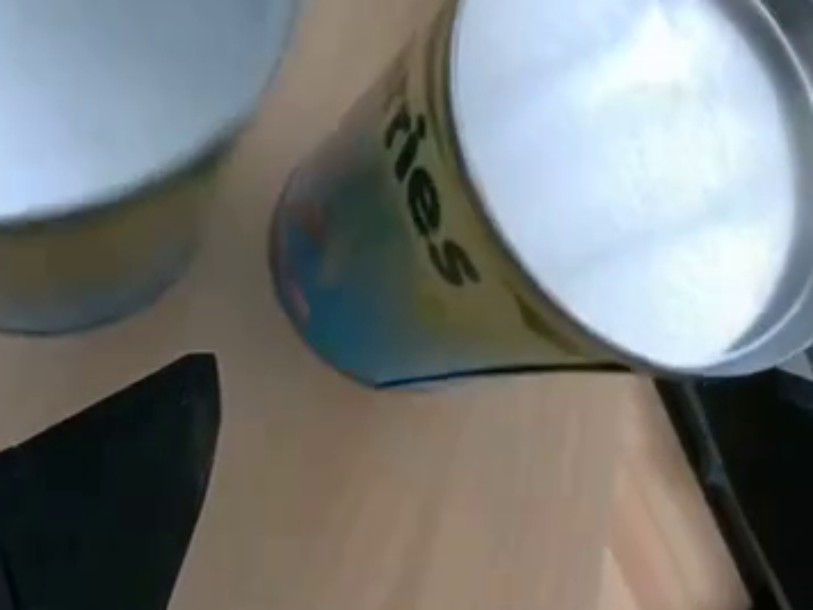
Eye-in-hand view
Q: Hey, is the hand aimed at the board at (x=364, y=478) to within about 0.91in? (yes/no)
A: no
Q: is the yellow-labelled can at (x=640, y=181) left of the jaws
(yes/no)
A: no
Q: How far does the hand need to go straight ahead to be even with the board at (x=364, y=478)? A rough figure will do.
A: 5cm
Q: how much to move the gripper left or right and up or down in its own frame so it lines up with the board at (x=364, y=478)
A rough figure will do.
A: left: 2cm; down: 5cm
